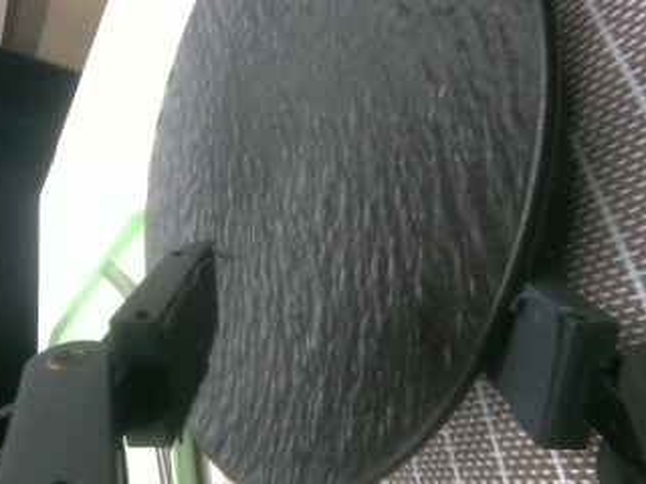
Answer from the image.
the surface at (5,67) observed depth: 1276 millimetres
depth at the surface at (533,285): 73 millimetres
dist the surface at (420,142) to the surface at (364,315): 46 millimetres
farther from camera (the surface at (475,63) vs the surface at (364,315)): The surface at (364,315)
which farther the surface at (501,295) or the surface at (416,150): The surface at (416,150)
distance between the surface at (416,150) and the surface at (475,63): 23 millimetres
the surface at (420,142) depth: 105 millimetres
